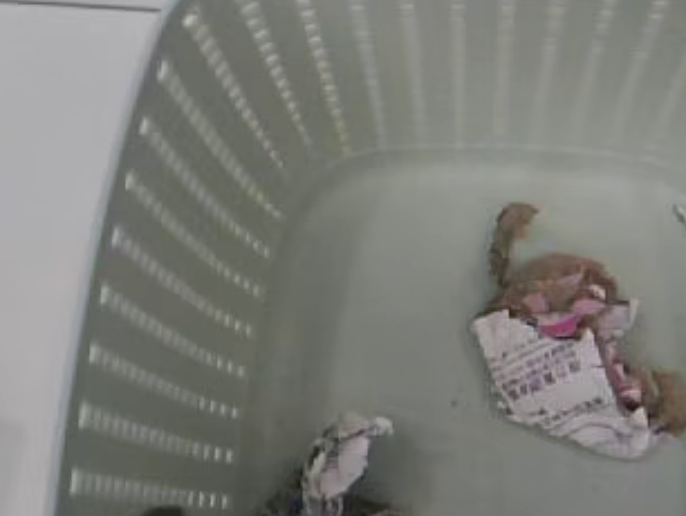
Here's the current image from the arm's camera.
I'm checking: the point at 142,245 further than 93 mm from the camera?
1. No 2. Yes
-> 2.
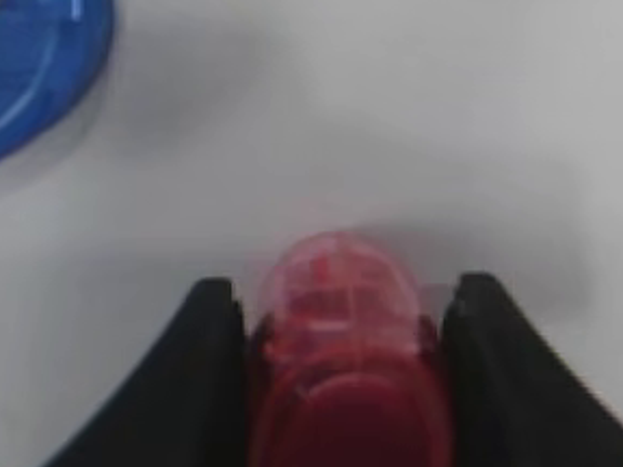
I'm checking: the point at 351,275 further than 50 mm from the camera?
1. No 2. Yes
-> 2.
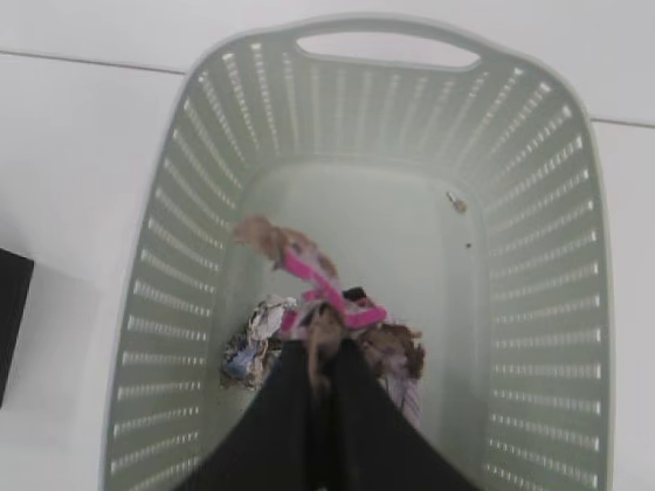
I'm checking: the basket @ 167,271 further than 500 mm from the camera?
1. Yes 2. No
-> 2.
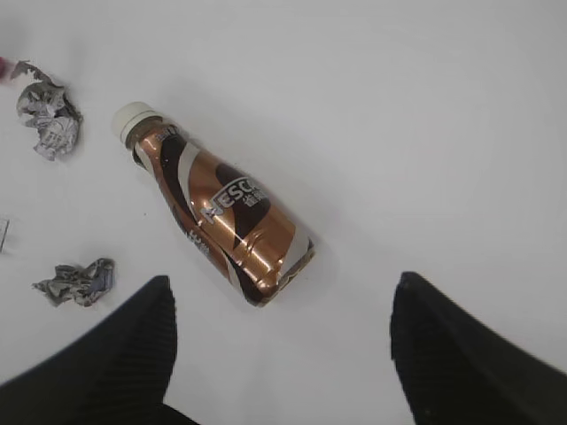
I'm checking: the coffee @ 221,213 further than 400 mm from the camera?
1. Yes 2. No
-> 2.
